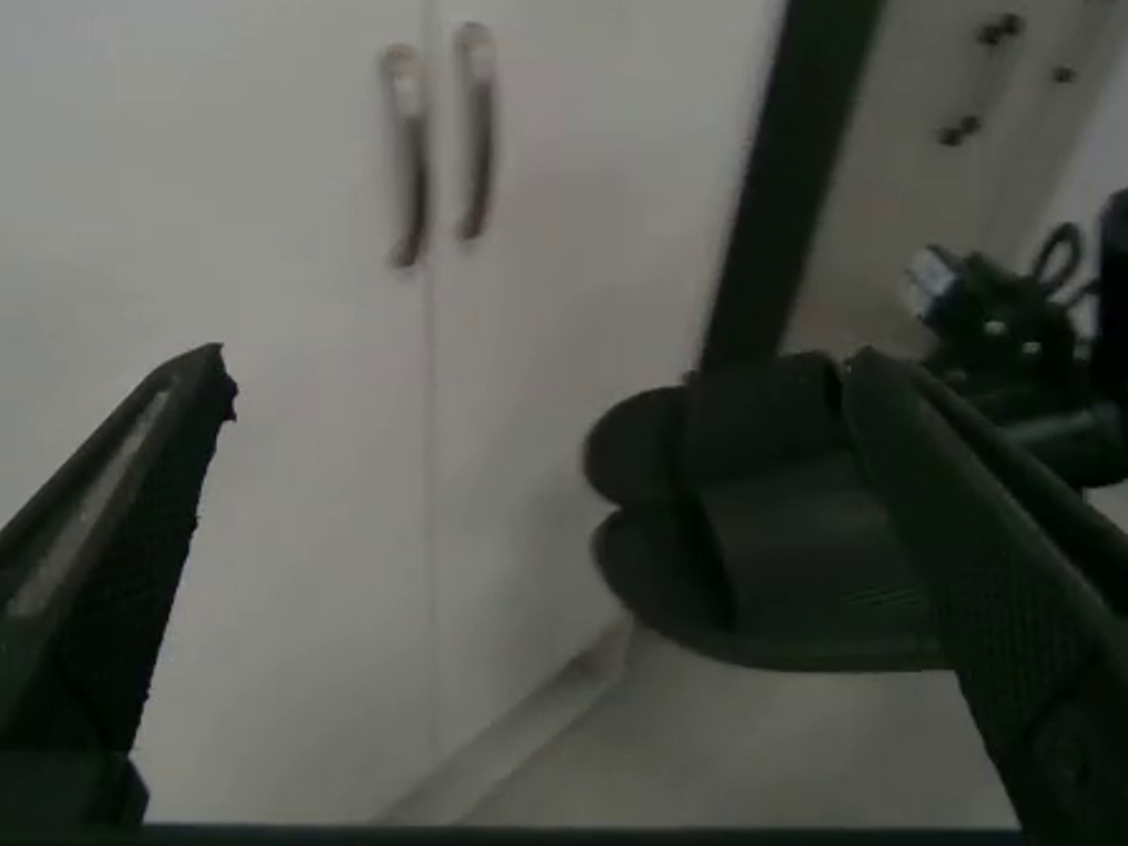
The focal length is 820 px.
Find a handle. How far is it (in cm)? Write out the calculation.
Location: (474, 41)
Edge pixels: (475, 23), (475, 237)
Size in the image = 237 - 23 = 214 px
Real size: about 6.8 cm
Distance = focal length * real size / size in the image = 820 * 6.8 / 214 = 26.1 cm
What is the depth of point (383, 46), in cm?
23.3
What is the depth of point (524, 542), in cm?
41.7
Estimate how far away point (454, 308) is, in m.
0.300
